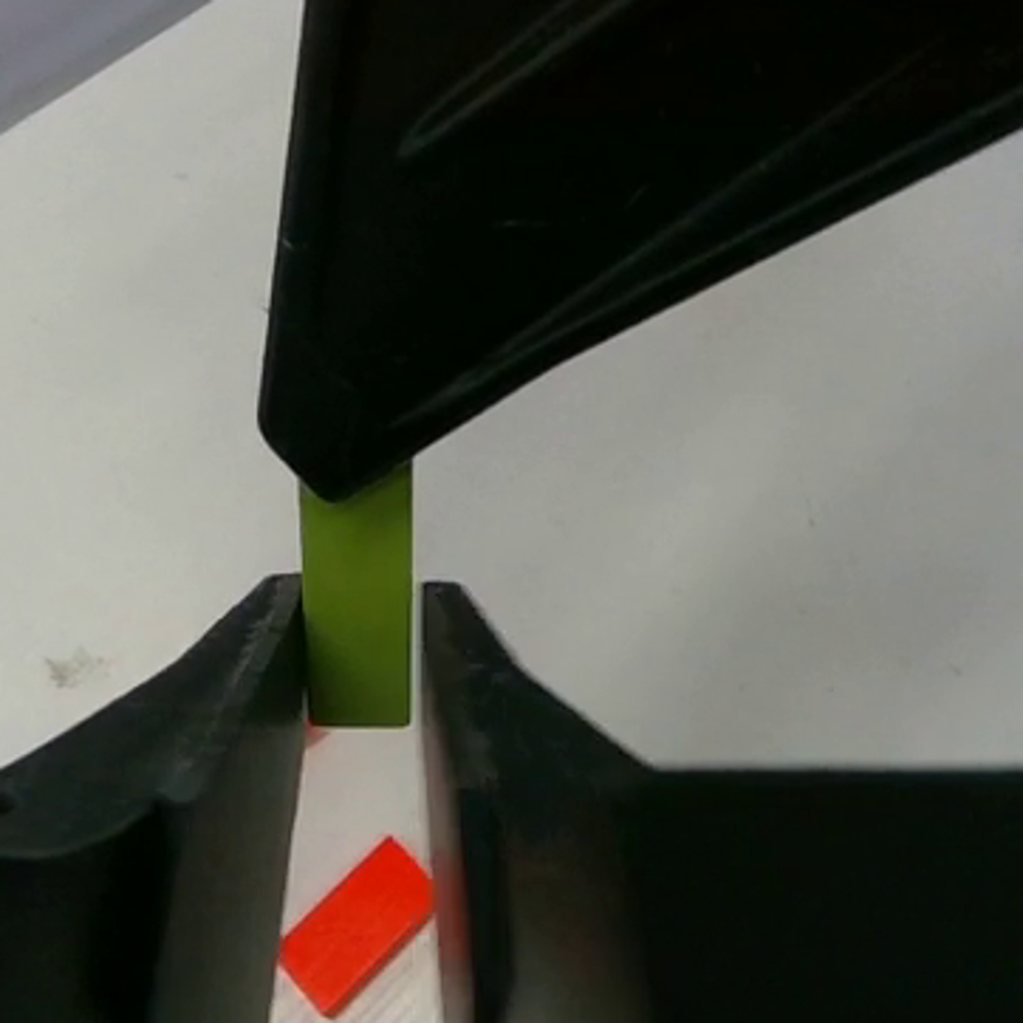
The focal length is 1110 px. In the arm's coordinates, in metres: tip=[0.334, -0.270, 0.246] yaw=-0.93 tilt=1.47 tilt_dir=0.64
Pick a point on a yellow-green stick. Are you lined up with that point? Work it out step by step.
Yellow-green stick: at (354, 575)
Going straight down, the gripper lands at: (363, 603)
Error right in the picture ≈ 0.001 m
Error up in the picture ≈ -0.006 m, after correcting for the viewing angle (in raw pixels, the point is above the landing spot)
Picture right, in the arm's axes = (cos(yaw), sin(yaw)) = (cos(-0.93), sin(-0.93)) = (0.598, -0.802)
Picture up, in the arm's axes = (-sin(yaw), cos(yaw)) = (0.802, 0.598)
Move = error right * picture right + error up * picture up = 0.001 * (0.598, -0.802) + (-0.006) * (0.802, 0.598) = (-0.004, -0.004) m
Target = tip + move = (0.334, -0.270) + (-0.004, -0.004) = (0.330, -0.274) m
Length of the move = sqrt((-0.004)^2 + (-0.004)^2) = 0.006 m
Lined up (within 0.02 m)? 0.006 < 0.02, so yes
